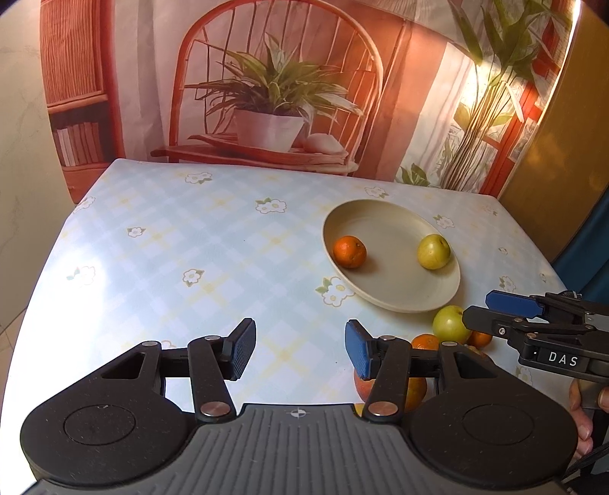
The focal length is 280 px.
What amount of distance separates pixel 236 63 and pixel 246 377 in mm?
497

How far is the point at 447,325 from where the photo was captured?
0.27 meters

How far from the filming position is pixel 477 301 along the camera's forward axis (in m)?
0.35

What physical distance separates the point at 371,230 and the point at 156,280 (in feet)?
0.95

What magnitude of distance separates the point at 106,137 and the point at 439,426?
2.215 feet

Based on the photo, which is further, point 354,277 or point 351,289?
point 354,277

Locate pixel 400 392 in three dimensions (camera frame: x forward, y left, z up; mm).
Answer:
(66, -27, -36)

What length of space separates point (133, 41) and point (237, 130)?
0.968ft

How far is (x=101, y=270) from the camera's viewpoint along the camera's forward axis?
279 millimetres

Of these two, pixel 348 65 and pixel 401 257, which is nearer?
pixel 401 257

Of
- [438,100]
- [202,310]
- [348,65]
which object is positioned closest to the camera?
[202,310]

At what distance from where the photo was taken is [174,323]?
0.26 meters

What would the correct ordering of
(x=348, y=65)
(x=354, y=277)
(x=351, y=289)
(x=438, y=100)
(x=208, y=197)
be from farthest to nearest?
(x=438, y=100), (x=348, y=65), (x=208, y=197), (x=354, y=277), (x=351, y=289)

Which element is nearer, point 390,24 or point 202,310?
point 202,310

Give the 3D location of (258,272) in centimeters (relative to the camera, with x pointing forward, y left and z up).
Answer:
(32.3, 4.6, -1.8)

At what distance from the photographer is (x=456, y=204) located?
20.62 inches

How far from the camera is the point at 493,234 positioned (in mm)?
475

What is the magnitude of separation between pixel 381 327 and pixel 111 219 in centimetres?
37.8

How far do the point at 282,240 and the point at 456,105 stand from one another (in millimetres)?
526

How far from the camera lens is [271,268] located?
329mm

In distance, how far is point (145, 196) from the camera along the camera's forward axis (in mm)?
380

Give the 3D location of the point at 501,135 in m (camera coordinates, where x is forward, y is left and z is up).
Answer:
(0.562, -0.534, 0.320)

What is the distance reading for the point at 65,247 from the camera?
0.29m
